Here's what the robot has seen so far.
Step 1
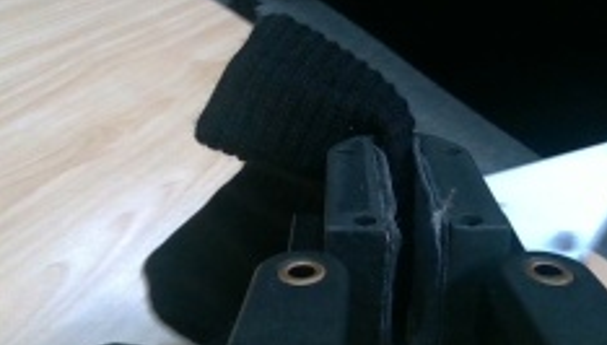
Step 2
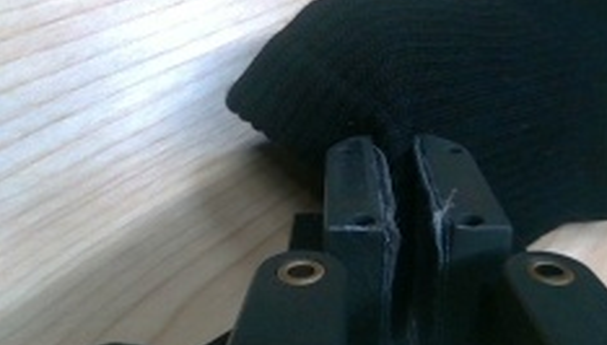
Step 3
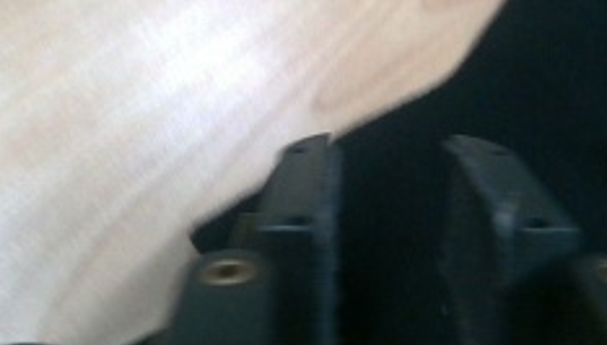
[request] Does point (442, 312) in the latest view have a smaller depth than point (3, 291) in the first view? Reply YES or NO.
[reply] YES
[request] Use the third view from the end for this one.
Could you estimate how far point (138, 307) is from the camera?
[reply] 12.6 inches
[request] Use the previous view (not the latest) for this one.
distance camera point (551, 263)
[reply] 2.8 inches
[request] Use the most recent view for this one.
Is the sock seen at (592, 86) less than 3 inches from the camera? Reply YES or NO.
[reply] NO
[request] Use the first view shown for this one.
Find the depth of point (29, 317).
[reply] 11.9 inches
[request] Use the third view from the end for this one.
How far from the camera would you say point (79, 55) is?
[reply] 17.6 inches
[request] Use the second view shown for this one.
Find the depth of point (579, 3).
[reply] 7.7 inches
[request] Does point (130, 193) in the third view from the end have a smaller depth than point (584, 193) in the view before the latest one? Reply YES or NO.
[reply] NO
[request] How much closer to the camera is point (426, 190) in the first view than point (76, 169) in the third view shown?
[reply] 1.8 inches
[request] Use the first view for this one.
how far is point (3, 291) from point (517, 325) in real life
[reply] 12.2 inches
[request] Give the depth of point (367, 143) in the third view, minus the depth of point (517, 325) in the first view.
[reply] 3.3 inches
